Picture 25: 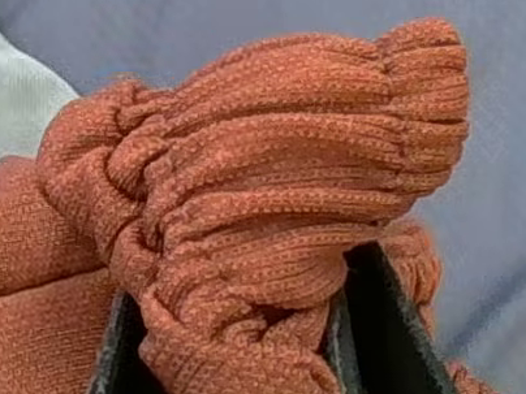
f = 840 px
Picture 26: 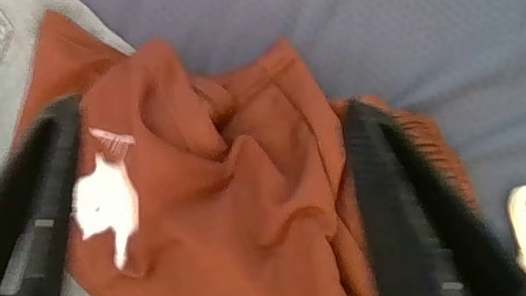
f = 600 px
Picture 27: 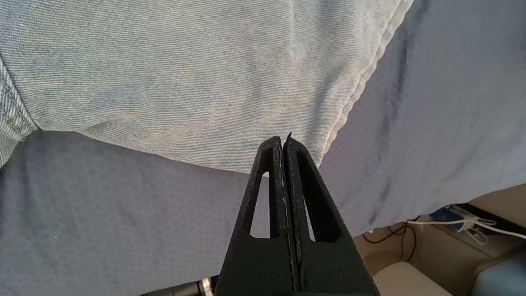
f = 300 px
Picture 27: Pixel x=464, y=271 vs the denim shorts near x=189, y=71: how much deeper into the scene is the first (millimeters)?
926 millimeters farther.
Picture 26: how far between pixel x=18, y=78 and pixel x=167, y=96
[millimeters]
Best guess: 137 millimeters.
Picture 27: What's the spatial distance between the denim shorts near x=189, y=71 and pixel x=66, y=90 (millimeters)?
Looks like 71 millimeters.
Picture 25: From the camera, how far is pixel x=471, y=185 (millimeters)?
Around 416 millimeters.
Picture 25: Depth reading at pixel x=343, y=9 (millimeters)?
439 millimeters from the camera.
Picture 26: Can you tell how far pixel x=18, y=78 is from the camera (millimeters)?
Pixel x=18, y=78 sits about 448 millimeters away.
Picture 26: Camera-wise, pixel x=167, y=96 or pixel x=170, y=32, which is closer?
Pixel x=167, y=96 is in front.
